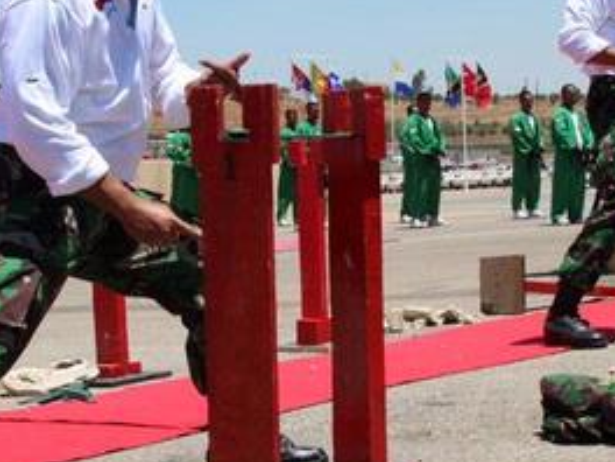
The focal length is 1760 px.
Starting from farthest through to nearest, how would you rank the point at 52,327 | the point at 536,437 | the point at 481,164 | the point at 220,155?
the point at 481,164 > the point at 52,327 > the point at 536,437 > the point at 220,155

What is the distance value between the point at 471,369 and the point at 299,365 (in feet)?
3.09

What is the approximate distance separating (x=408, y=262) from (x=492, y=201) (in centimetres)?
2094

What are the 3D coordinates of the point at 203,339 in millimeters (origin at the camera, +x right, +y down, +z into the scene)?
(-297, 310, 5055)

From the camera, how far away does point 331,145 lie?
4.58 meters

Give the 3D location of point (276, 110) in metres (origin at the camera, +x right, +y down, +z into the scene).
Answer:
(-0.07, -0.27, 4.02)

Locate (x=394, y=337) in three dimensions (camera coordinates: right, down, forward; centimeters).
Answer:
(45, 55, 917)

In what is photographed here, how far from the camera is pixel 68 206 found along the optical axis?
4.57 m

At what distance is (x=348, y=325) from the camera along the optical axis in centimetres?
458

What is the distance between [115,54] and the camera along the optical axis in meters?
4.63

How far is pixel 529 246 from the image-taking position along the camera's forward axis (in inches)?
711

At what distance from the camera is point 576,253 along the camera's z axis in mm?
7893

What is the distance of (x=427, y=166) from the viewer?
87.5 feet

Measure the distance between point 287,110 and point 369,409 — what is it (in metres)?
27.3

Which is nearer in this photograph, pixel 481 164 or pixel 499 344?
pixel 499 344

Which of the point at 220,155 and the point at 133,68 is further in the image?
the point at 133,68

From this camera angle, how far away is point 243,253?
399cm

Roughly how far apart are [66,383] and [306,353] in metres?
1.52

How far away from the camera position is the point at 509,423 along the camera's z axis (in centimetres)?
607

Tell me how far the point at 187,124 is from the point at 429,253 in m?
13.1

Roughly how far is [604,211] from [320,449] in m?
2.90

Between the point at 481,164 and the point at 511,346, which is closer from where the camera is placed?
the point at 511,346

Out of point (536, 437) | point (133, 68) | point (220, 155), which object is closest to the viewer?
point (220, 155)
